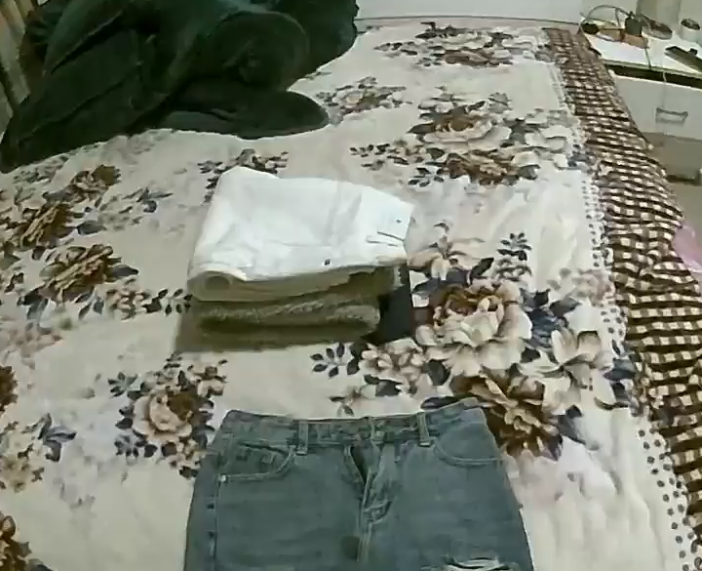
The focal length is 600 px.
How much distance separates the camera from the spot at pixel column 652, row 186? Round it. 1.18 meters
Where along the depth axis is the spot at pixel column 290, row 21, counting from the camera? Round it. 1.48 meters
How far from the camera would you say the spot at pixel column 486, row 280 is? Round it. 1.00 meters
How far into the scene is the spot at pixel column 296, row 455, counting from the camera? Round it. 0.80 meters
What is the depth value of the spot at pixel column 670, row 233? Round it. 1.07 meters
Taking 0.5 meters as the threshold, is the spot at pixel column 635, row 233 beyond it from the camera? yes
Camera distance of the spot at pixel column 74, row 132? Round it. 1.50 meters
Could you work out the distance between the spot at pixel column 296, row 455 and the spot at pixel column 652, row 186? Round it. 0.94 meters
